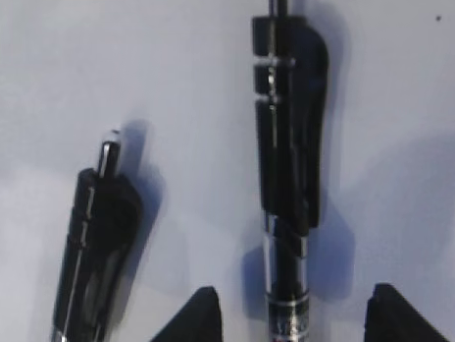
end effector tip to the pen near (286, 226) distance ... 2.1cm
